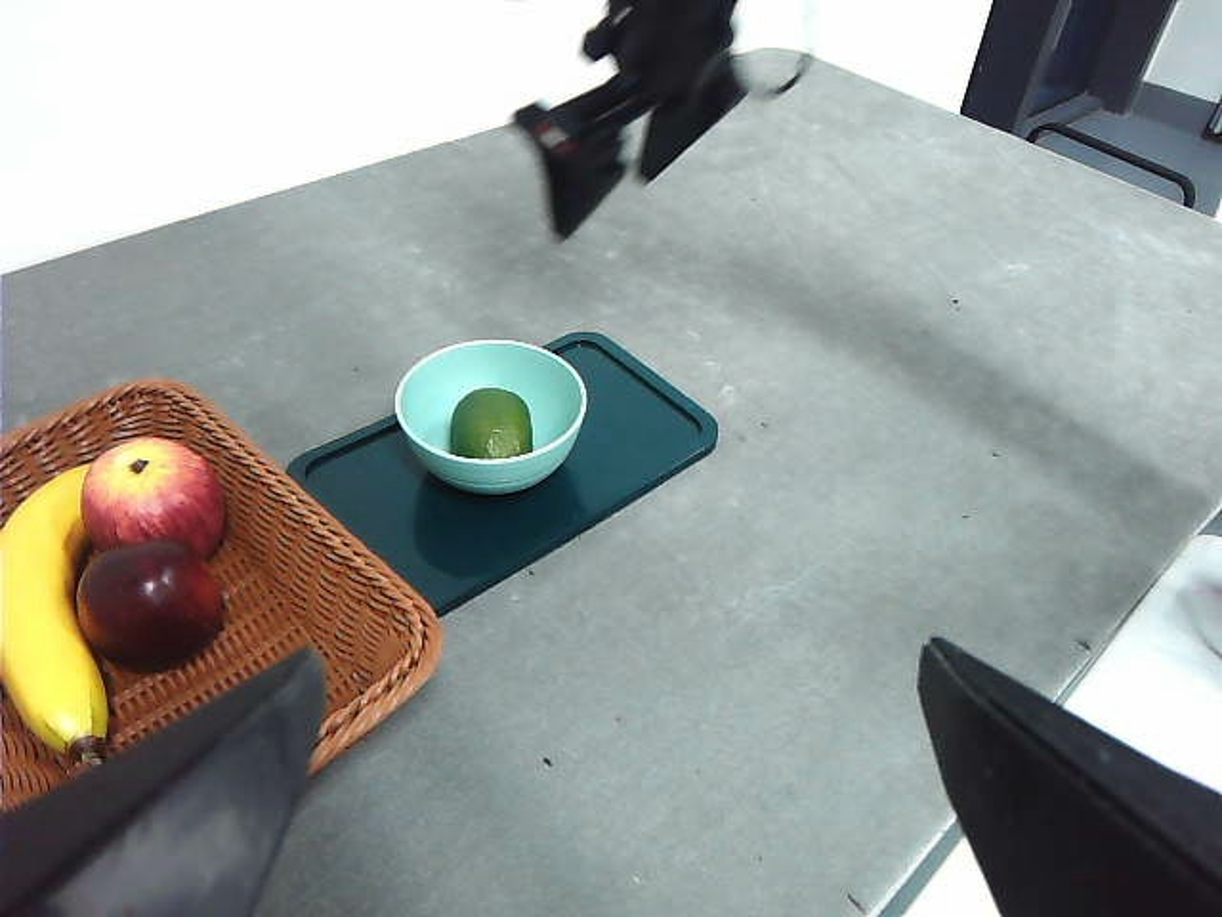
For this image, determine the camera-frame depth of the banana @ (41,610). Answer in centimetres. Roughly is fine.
I'd say 43 centimetres.
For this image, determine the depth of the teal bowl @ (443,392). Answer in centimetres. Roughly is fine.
I'd say 58 centimetres.
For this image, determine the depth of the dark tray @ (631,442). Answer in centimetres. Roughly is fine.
I'd say 61 centimetres.
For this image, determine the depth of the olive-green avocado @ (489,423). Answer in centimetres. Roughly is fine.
I'd say 55 centimetres.
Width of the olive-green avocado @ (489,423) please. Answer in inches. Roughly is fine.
Looks like 2 inches.
